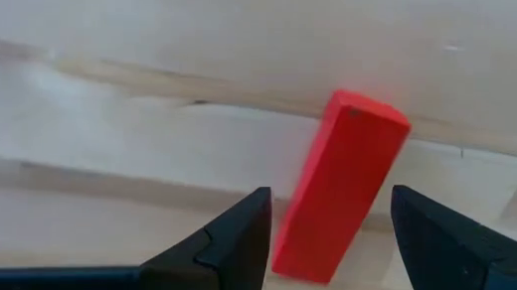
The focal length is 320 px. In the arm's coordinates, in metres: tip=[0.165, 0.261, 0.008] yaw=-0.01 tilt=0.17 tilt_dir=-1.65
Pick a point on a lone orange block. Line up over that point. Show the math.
Lone orange block: pixel (340, 185)
Going straight down, the gripper lands at: (334, 187)
Offset right in the picture ≈ 0.002 m
Offset up in the picture ≈ 0.001 m
Picture right, in the arm's axes = (cos(yaw), sin(yaw)) = (cos(-0.01), sin(-0.01)) = (1.000, -0.010)
Picture up, in the arm's axes = (-sin(yaw), cos(yaw)) = (0.010, 1.000)
Move = offset right × picture right + offset up × picture up = 0.002 × (1.000, -0.010) + 0.001 × (0.010, 1.000) = (0.002, 0.001) m
Target = tip + move = (0.165, 0.261) + (0.002, 0.001) = (0.167, 0.262) m
Distance to move = √(0.002² + 0.001²) = 0.002 m
Lined up before moving (within 0.02 m)? 0.002 < 0.02, so yes
